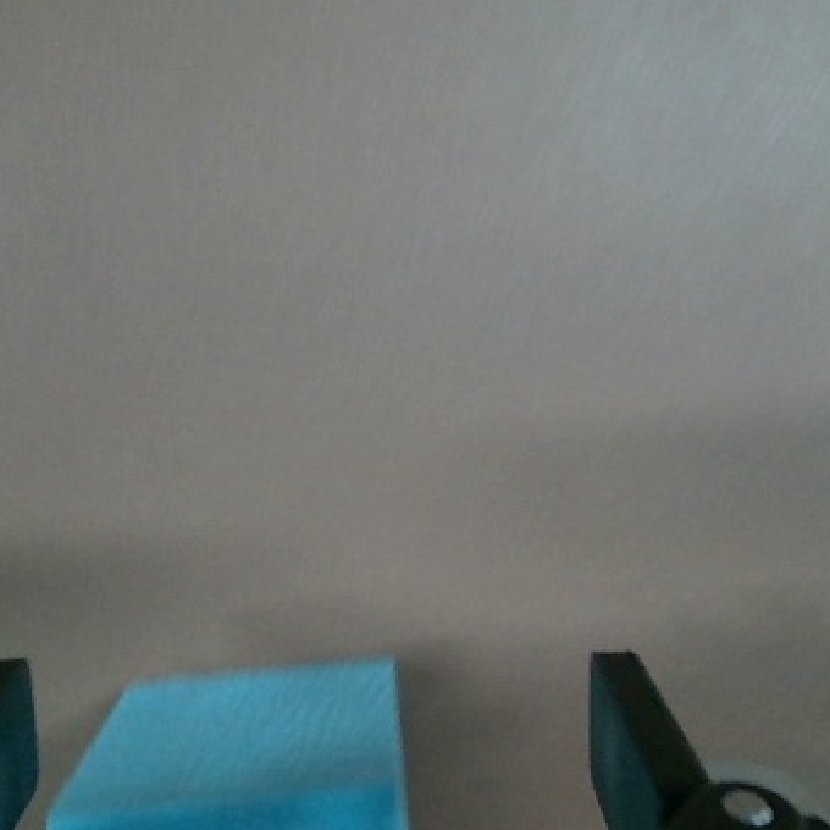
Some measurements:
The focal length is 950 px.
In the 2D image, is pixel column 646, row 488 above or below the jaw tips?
Above
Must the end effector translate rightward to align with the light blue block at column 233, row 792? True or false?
False
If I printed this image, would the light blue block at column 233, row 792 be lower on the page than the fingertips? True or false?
True
